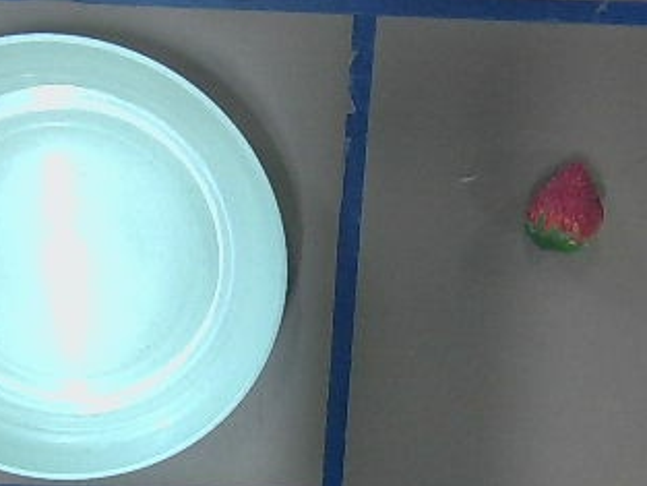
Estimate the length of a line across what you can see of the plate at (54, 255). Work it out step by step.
Physical size ≈ 19.6 cm
Edge pixels: (57, 36), (57, 478)
Apparent size = 478 − 36 = 442 px
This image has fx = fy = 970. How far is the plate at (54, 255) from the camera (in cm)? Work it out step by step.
Distance from the camera = focal length × physical size / apparent size = 970 × 19.6 / 442 = 43.0 cm
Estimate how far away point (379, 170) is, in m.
0.426
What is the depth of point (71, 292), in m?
0.435
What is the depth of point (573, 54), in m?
0.412
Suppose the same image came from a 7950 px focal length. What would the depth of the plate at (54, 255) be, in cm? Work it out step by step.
Distance from the camera = focal length × physical size / apparent size = 7950 × 19.6 / 442 = 352.5 cm
